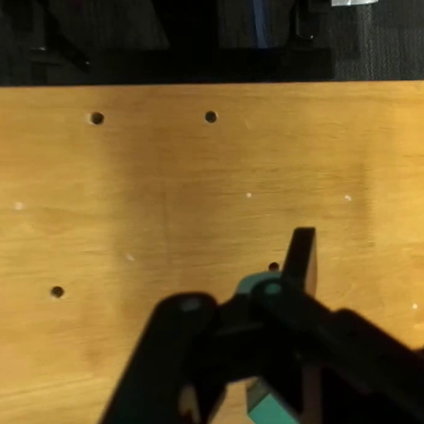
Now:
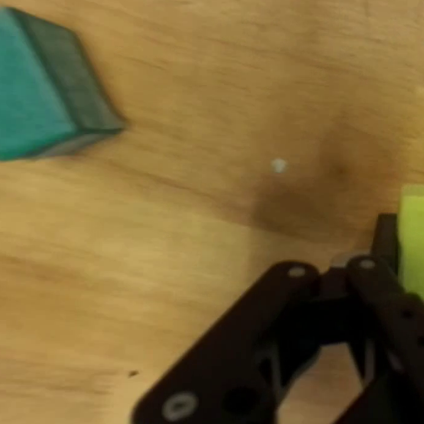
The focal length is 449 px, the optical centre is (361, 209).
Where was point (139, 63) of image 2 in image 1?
hidden
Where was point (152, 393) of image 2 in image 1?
on the gripper
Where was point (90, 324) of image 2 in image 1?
out of view
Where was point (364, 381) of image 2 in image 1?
on the gripper
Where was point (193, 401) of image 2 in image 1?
on the gripper
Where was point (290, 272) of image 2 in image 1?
on the gripper
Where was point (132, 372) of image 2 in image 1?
out of view
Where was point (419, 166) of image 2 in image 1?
out of view
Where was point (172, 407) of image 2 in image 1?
on the gripper
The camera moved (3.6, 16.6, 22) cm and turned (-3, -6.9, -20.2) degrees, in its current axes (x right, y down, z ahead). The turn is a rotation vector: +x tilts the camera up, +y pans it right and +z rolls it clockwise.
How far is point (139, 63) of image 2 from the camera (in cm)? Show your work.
In image 1: hidden, so can't triangulate
Depth ≈ 18.1 cm
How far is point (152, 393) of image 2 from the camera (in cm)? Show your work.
In image 1: it moves with the camera, so can't triangulate
Depth ≈ 8.1 cm
